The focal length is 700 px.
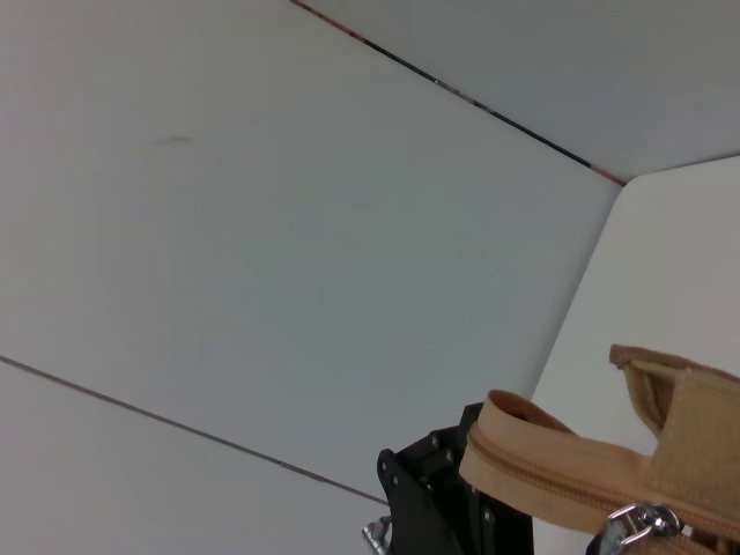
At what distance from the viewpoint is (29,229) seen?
0.606 meters

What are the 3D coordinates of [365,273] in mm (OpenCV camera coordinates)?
(-12, -6, 678)

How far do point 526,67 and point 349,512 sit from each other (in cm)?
44.2

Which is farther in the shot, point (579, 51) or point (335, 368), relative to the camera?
point (335, 368)

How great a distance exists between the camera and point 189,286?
2.091ft

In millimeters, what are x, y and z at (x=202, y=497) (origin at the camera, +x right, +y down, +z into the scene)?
(-160, 200, 645)

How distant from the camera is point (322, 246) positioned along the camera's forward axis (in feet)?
2.187

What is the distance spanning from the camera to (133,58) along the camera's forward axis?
2.038 ft

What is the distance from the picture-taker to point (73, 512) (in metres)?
0.619

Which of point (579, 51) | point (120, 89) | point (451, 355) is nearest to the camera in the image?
point (579, 51)

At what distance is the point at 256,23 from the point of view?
645 millimetres

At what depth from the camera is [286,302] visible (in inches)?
25.97

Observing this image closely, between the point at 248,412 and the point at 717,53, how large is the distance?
0.479 m

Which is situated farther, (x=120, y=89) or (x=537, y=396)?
(x=537, y=396)

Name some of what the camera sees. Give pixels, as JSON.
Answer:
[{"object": "tan zipper track", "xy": [542, 473]}]

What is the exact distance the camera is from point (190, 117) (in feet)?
2.079

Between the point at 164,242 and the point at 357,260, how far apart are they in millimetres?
178

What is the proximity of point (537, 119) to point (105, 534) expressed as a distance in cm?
55.1
